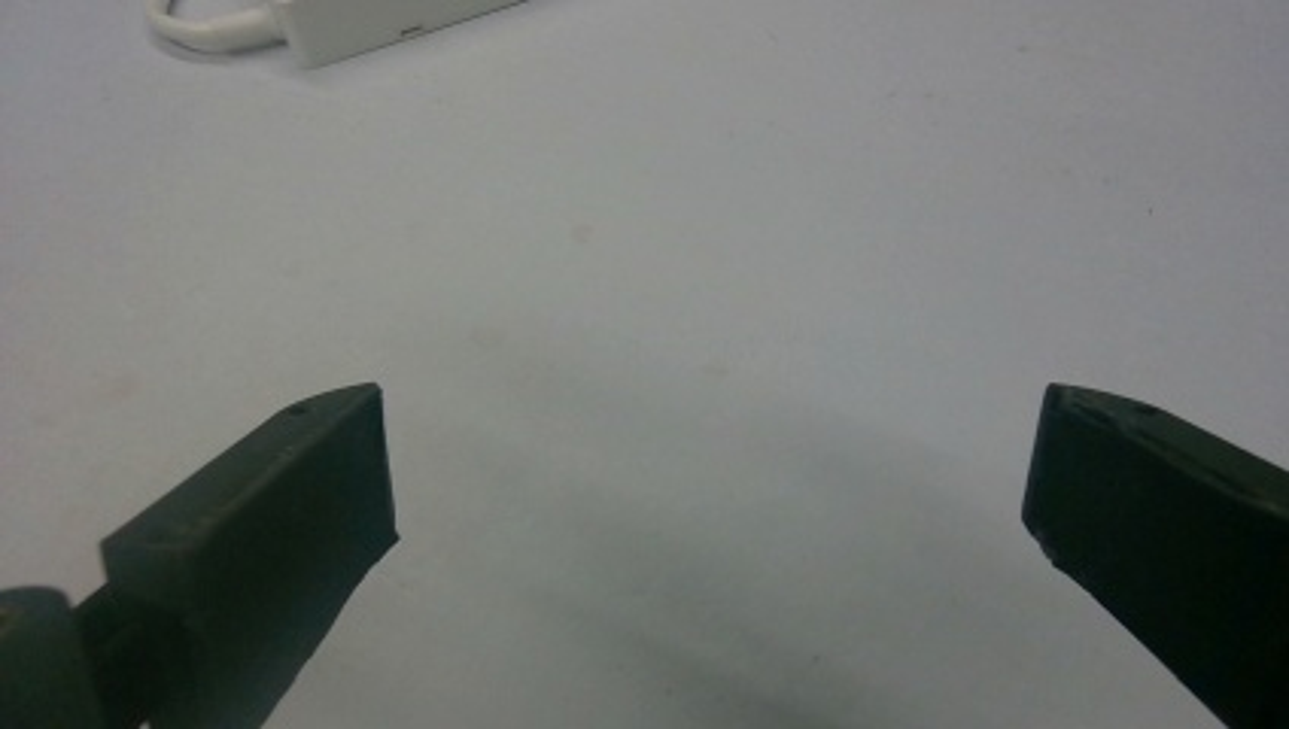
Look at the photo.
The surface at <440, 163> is zero inches above the table.
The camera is six inches above the table.
